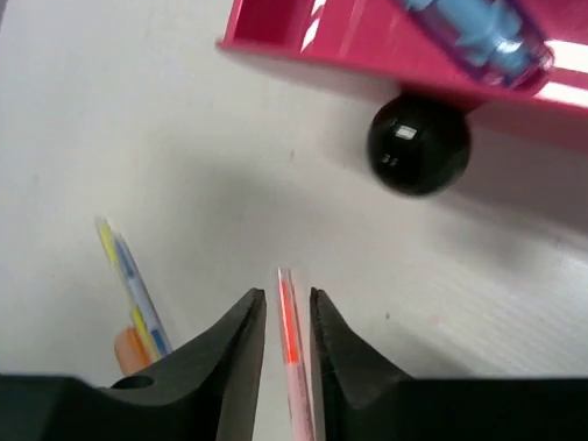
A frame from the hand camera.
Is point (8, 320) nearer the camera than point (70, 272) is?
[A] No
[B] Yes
[A] No

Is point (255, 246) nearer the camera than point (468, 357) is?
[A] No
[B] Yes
[A] No

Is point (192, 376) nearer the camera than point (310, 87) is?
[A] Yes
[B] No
[A] Yes

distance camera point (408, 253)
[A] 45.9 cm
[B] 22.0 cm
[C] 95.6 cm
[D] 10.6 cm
[B] 22.0 cm

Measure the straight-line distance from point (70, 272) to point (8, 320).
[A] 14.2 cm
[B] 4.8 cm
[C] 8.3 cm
[A] 14.2 cm

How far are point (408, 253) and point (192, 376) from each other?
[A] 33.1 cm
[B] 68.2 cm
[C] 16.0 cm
[C] 16.0 cm

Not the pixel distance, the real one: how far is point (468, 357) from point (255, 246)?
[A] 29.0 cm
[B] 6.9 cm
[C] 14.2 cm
[C] 14.2 cm

